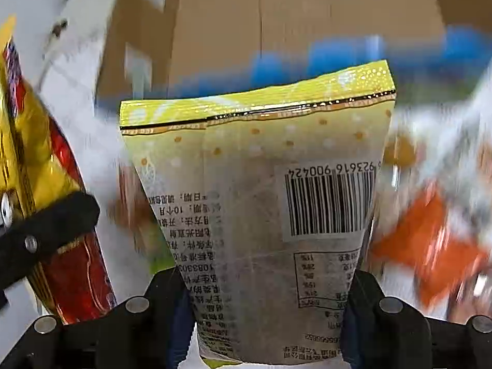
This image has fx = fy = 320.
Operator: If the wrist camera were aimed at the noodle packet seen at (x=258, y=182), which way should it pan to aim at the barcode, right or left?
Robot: right
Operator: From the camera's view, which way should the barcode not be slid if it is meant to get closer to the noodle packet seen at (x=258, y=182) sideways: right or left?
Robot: right
